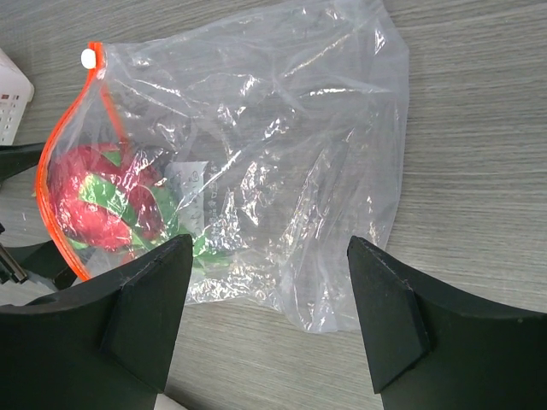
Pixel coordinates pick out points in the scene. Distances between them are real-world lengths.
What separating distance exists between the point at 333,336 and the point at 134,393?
0.200m

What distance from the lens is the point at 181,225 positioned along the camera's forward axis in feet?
0.939

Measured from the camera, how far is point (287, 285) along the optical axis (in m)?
0.271

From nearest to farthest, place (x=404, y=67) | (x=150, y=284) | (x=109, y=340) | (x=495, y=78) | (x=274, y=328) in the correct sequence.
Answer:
1. (x=109, y=340)
2. (x=150, y=284)
3. (x=495, y=78)
4. (x=404, y=67)
5. (x=274, y=328)

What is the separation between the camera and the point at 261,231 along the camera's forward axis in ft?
0.905

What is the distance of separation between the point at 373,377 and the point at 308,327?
166 mm

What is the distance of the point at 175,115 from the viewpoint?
0.974 feet

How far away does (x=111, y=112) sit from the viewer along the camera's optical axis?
0.993 ft

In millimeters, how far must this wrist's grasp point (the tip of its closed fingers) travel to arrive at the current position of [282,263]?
126

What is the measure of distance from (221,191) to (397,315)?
21.1cm

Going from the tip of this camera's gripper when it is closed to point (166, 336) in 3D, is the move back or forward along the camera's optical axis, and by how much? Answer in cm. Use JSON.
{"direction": "back", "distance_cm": 3.4}

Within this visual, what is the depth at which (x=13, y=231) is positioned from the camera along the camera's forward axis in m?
0.460

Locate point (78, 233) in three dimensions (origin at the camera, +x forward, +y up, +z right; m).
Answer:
(0.268, -0.023, -0.159)

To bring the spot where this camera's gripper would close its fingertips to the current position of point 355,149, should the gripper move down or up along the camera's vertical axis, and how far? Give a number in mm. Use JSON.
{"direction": "up", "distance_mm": 57}

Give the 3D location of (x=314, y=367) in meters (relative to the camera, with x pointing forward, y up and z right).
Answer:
(0.274, -0.134, 0.033)

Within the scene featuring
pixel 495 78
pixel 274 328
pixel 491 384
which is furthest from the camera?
pixel 274 328

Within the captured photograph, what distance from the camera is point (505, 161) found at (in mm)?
204

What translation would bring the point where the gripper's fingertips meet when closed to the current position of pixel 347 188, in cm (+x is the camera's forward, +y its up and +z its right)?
(9.7, 3.0, 5.6)

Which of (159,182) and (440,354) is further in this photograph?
(159,182)

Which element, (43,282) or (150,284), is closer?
(150,284)

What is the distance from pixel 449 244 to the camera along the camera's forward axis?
22.2cm

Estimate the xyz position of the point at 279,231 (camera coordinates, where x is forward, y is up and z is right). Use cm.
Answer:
(27.1, -2.1, 0.4)

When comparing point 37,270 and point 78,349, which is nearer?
point 78,349

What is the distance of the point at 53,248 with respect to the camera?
321mm

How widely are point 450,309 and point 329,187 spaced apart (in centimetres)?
18.6

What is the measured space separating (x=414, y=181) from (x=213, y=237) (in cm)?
16.4

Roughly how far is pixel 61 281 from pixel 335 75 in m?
0.293
